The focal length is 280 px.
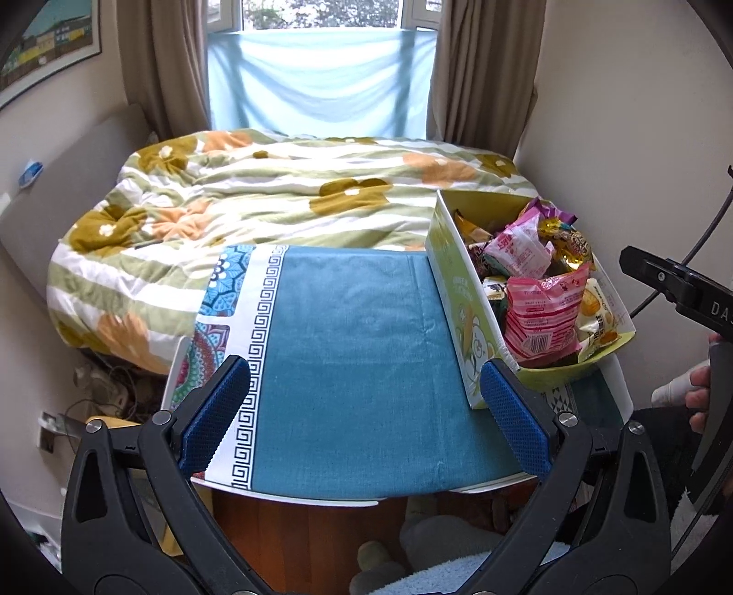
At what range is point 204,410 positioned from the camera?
7.5 centimetres

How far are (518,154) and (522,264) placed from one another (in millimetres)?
1348

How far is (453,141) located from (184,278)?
140.2 centimetres

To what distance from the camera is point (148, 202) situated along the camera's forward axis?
780 millimetres

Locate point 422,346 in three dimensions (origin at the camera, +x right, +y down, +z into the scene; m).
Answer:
(0.077, 0.091, 0.377)

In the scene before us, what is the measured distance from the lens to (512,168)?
1127mm

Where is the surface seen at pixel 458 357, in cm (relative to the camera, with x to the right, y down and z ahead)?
(12.1, 10.2, 35.1)

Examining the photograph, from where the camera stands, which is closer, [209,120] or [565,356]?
[565,356]

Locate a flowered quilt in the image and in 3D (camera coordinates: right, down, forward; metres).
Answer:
(284, 192), at (-0.280, -0.300, 0.913)

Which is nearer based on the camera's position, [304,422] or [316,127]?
[304,422]

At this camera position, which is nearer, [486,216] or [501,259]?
[501,259]

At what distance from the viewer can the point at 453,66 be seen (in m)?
1.007

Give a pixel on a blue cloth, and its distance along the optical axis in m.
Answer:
(358, 357), 0.364 m

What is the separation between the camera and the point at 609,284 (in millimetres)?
311

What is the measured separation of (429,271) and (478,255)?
0.334 ft

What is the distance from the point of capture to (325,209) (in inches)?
32.95

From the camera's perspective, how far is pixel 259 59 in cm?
105.1

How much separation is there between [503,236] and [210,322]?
0.438m

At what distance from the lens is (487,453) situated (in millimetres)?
274
